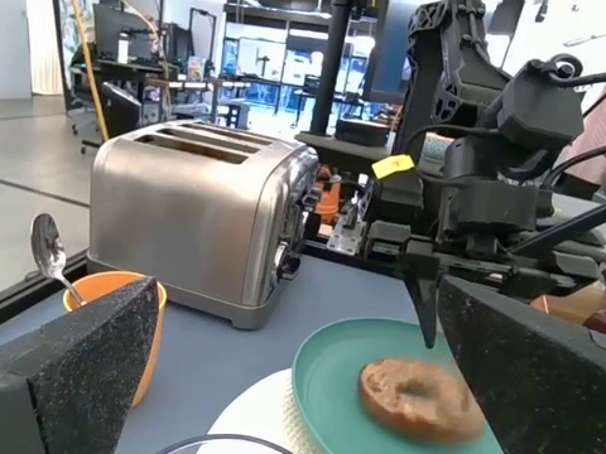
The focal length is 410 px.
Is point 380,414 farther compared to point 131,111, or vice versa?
point 131,111

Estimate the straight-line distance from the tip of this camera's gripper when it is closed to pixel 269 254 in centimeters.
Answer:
35.9

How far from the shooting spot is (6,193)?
2818 mm

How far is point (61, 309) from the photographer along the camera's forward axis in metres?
0.448

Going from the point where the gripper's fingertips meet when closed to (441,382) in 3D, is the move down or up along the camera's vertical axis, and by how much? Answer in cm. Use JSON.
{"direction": "down", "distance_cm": 13.7}

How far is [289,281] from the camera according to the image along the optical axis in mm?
623

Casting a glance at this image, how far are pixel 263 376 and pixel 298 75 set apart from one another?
4.261 m

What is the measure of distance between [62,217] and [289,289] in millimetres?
2634

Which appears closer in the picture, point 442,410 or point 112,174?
point 442,410

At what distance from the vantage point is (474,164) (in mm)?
361

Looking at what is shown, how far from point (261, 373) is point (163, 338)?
117 mm

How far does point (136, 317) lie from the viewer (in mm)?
90

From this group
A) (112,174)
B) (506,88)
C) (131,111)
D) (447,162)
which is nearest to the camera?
(506,88)

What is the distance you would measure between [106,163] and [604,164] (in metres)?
3.535

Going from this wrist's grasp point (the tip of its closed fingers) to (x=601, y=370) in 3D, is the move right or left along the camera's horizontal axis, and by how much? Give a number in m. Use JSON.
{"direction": "right", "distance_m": 0.046}

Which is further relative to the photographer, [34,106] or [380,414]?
[34,106]

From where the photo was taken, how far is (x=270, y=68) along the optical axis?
436.3 cm

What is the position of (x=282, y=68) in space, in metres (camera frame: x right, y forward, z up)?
(-0.233, 4.332, 1.677)

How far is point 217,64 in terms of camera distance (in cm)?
440.6

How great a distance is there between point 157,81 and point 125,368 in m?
4.147

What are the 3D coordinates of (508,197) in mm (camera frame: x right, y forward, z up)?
(154, 324, 22)

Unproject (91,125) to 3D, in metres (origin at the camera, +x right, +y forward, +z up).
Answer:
(-2.580, 4.751, 1.240)

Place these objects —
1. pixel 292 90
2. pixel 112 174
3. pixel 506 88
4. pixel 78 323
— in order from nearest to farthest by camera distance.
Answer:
pixel 78 323
pixel 506 88
pixel 112 174
pixel 292 90

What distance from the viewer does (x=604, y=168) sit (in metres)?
3.075

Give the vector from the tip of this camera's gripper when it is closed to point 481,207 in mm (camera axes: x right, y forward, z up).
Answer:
(135, 215, 35)

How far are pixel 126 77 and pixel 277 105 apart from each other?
1.563 meters

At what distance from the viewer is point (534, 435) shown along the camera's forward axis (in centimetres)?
7.9
